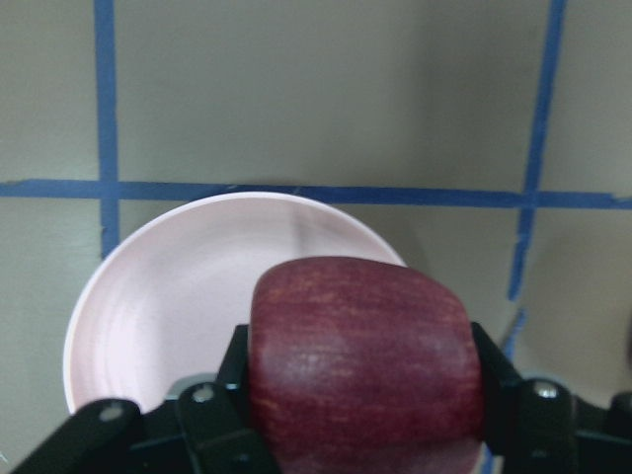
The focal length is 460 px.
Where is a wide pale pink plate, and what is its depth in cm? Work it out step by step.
Position in the image: (159, 310)
Opposite edges: (64, 365), (334, 209)
Apparent size = √((334 - 64)² + (365 - 209)²) = 312 px
Physical size ≈ 16.1 cm
Distance from the camera = focal length × physical size / apparent size = 460 × 16.1 / 312 = 23.7 cm
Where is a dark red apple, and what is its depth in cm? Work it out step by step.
Position in the image: (367, 387)
Opposite edges: (250, 365), (479, 365)
Apparent size = 479 - 250 = 229 px
Physical size ≈ 6.3 cm
Distance from the camera = focal length × physical size / apparent size = 460 × 6.3 / 229 = 12.7 cm
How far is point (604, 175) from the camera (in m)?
0.278
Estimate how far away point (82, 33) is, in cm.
23.4
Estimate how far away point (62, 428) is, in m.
0.096
